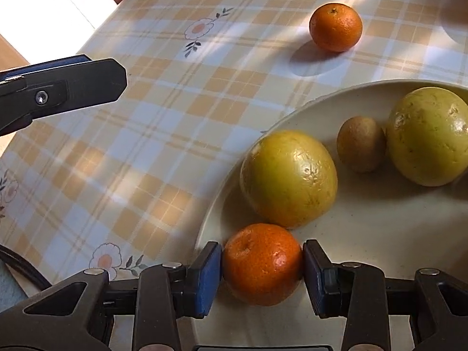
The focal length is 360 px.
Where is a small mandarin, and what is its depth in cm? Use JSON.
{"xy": [262, 263], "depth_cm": 12.5}
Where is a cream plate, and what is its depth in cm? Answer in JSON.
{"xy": [374, 228], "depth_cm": 17.1}
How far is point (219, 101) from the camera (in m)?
0.262
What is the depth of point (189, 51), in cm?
30.9
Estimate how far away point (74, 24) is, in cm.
106.8
